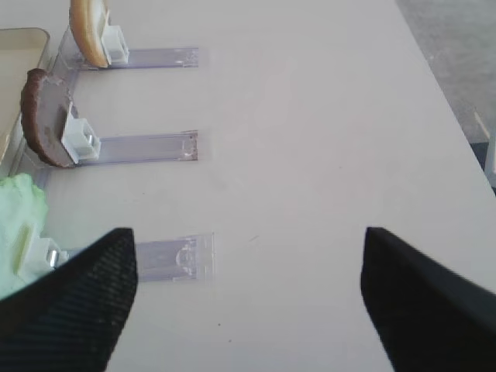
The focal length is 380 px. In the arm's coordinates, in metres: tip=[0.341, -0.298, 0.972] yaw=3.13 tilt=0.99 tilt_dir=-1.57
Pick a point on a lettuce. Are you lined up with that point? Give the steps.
Lettuce: pixel (19, 225)
Going straight down, the gripper lands at: (251, 360)
Offset right in the picture ≈ -0.173 m
Offset up in the picture ≈ 0.083 m
Picture right, in the arm's axes = (cos(yaw), sin(yaw)) = (cos(3.13), sin(3.13)) = (-1.000, 0.012)
Picture up, in the arm's axes = (-sin(yaw), cos(yaw)) = (-0.012, -1.000)
Move = offset right × picture right + offset up × picture up = -0.173 × (-1.000, 0.012) + 0.083 × (-0.012, -1.000) = (0.172, -0.085) m
Target = tip + move = (0.341, -0.298) + (0.172, -0.085) = (0.513, -0.383) m
Length of the move = √(0.172² + (-0.085)²) = 0.192 m
Lined up (within 0.02 m)? 0.192 ≥ 0.02, so no
